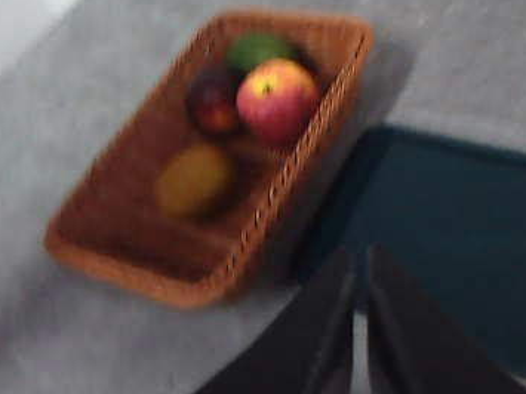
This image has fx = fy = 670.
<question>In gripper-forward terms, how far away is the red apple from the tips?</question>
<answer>I'd say 41.2 centimeters.</answer>
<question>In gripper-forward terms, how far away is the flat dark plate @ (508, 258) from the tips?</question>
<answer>I'd say 29.7 centimeters.</answer>
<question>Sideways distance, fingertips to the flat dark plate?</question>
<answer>Best guess: 10.7 centimeters right.</answer>
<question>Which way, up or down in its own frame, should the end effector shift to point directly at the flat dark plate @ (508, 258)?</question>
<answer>It's down in the gripper's frame.</answer>
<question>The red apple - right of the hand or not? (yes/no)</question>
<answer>No.</answer>
